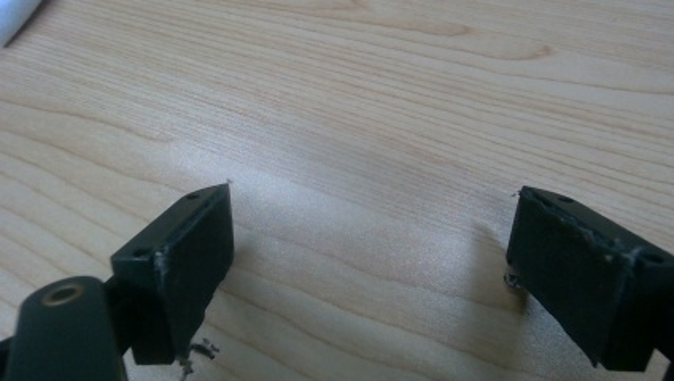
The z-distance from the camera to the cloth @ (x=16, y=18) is 5.8 inches.
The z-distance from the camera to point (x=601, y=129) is 4.9 inches.
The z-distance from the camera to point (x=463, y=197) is 4.4 inches.
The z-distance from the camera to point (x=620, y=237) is 2.5 inches.
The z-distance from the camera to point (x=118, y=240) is 4.2 inches.
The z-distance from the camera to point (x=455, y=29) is 5.9 inches.
